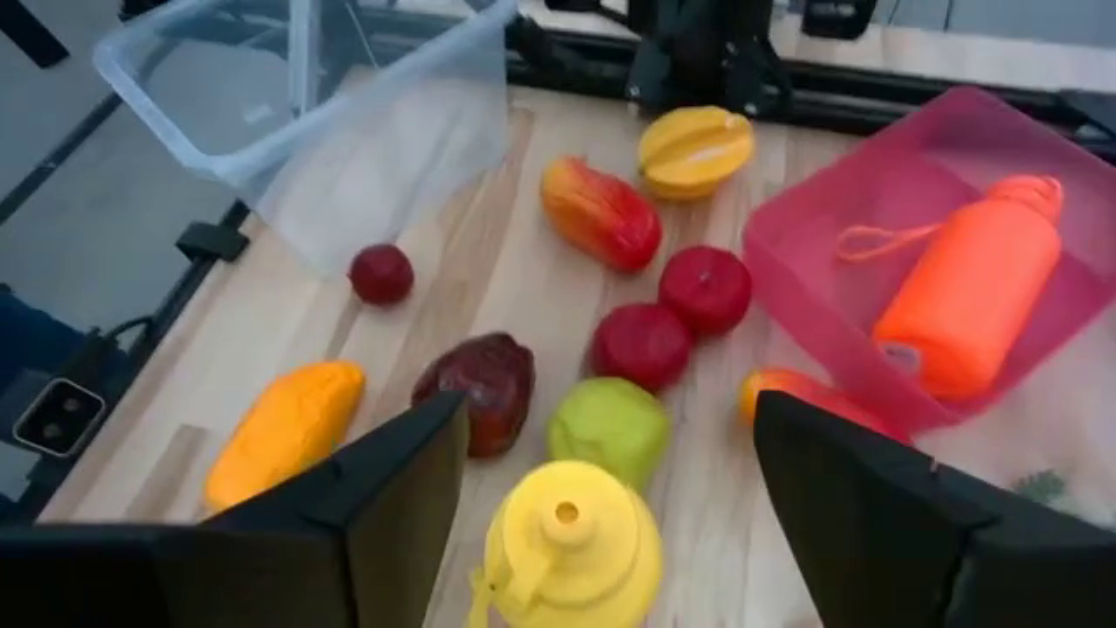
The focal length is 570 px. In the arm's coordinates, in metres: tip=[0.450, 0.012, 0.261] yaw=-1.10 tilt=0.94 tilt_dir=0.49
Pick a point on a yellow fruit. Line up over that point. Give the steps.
Yellow fruit: pixel (700, 149)
Going straight down, the gripper lands at: (597, 519)
Offset right in the image ≈ 0.099 m
Offset up in the image ≈ 0.327 m
Image right, in the arm's axes = (cos(yaw), sin(yaw)) = (cos(-1.10), sin(-1.10)) = (0.454, -0.891)
Image up, in the arm's axes = (-sin(yaw), cos(yaw)) = (0.891, 0.454)
Move = offset right × image right + offset up × image up = 0.099 × (0.454, -0.891) + 0.327 × (0.891, 0.454) = (0.336, 0.060) m
New position = tip + move = (0.450, 0.012) + (0.336, 0.060) = (0.786, 0.072) m
Distance to move = √(0.336² + 0.060²) = 0.341 m
Lined up already (within 0.02 m)? 0.341 ≥ 0.02, so no
